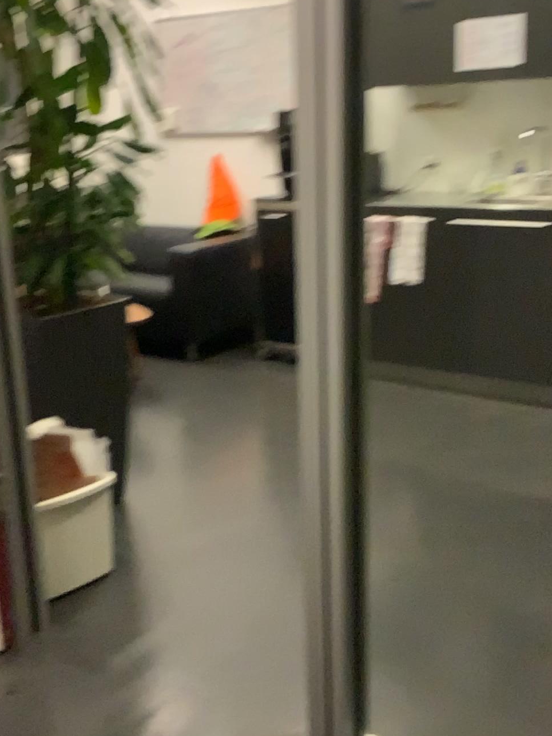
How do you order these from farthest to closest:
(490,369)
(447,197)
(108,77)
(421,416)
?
(447,197) → (490,369) → (421,416) → (108,77)

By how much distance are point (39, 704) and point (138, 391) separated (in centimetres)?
245

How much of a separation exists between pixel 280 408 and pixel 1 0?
2164 millimetres

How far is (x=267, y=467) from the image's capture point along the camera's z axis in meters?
3.61

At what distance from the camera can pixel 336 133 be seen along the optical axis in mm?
1492

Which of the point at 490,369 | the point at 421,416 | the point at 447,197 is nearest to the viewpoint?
the point at 421,416

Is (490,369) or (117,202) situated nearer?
(117,202)

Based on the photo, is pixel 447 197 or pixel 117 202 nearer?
pixel 117 202

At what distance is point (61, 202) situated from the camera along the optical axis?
2.95 m

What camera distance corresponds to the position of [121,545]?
117 inches

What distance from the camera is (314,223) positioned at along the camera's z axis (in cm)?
157

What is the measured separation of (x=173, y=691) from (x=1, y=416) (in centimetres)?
80

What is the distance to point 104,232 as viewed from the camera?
301 centimetres

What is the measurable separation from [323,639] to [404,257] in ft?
9.77

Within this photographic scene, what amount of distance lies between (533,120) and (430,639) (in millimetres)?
3027

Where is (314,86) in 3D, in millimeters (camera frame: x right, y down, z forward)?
(62, -452, 1481)

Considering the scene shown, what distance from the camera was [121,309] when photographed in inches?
124

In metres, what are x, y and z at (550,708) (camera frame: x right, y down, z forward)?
(0.61, 0.75, 2.05)

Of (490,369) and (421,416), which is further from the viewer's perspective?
(490,369)

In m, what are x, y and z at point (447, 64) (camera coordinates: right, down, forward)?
(0.81, -1.44, 4.41)

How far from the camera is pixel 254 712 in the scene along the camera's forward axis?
6.92 ft

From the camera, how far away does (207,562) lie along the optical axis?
9.40 feet

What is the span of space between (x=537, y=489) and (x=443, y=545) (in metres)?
0.59
